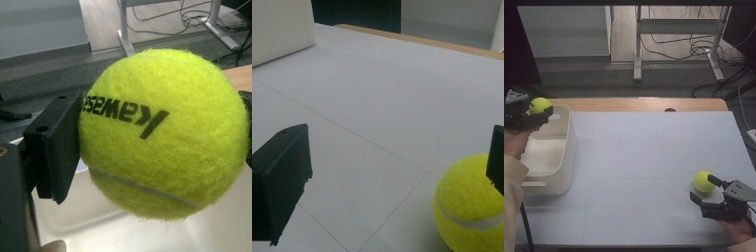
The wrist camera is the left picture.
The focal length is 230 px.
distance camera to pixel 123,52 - 1.706m
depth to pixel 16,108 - 1.378m
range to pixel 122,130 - 0.082m
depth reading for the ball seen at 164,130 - 0.075m
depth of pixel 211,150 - 0.075m
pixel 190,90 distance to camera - 0.077m
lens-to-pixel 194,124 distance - 0.074m
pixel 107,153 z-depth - 0.085m
